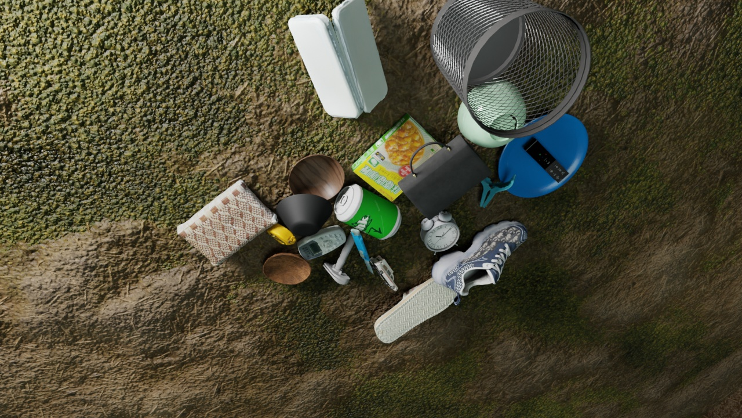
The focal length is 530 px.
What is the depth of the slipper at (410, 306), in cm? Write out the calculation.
Edge pixels: (376, 335), (450, 289)
Actual size across the view ≈ 23.5 cm
Apparent size = √((450 - 376)² + (335 - 289)²) = 87 px
Depth = focal length × actual size / apparent size = 530 × 23.5 / 87 = 143.2 cm
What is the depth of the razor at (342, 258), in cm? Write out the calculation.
Edge pixels: (353, 238), (325, 270)
Actual size across the view ≈ 9.9 cm
Apparent size = √((353 - 325)² + (270 - 238)²) = 43 px
Depth = focal length × actual size / apparent size = 530 × 9.9 / 43 = 122.0 cm
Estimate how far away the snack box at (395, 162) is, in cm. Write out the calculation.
Edge pixels: (424, 129), (370, 185)
Actual size across the view ≈ 17.0 cm
Apparent size = √((424 - 370)² + (185 - 129)²) = 78 px
Depth = focal length × actual size / apparent size = 530 × 17.0 / 78 = 115.5 cm
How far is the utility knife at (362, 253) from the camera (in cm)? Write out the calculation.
Edge pixels: (353, 228), (372, 274)
Actual size across the view ≈ 11.8 cm
Apparent size = √((372 - 353)² + (274 - 228)²) = 50 px
Depth = focal length × actual size / apparent size = 530 × 11.8 / 50 = 125.1 cm
